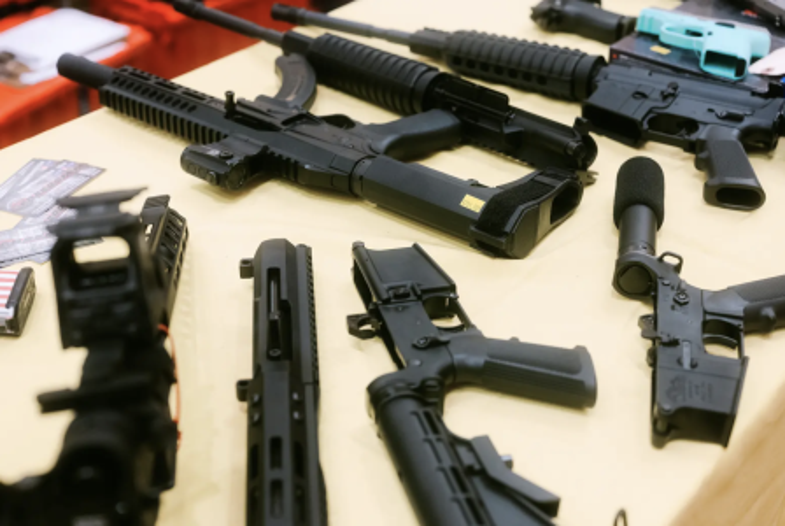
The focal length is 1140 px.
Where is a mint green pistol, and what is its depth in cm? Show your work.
Pixel: (708, 41)
Opposite edges: (638, 18), (763, 56)
Size in the image = sqrt((763 - 638)**2 + (56 - 18)**2) = 131 px
True size ~ 15.0 cm
Distance = focal length * true size / size in the image = 1140 * 15.0 / 131 = 130.5 cm
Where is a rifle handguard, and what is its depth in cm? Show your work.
Pixel: (514, 62)
Opposite edges: (412, 39), (593, 78)
Size in the image = sqrt((593 - 412)**2 + (78 - 39)**2) = 185 px
True size ~ 21.7 cm
Distance = focal length * true size / size in the image = 1140 * 21.7 / 185 = 133.7 cm
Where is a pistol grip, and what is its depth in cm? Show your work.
Pixel: (531, 372)
Opposite edges: (454, 358), (596, 383)
Size in the image = sqrt((596 - 454)**2 + (383 - 358)**2) = 144 px
True size ~ 12.0 cm
Distance = focal length * true size / size in the image = 1140 * 12.0 / 144 = 95.0 cm
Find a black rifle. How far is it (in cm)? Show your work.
Pixel: (337, 155)
Opposite edges: (63, 76), (563, 218)
Size in the image = sqrt((563 - 63)**2 + (218 - 76)**2) = 520 px
True size ~ 53.9 cm
Distance = focal length * true size / size in the image = 1140 * 53.9 / 520 = 118.2 cm
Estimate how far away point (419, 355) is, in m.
0.953
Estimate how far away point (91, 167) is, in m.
1.220
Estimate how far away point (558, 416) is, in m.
0.945
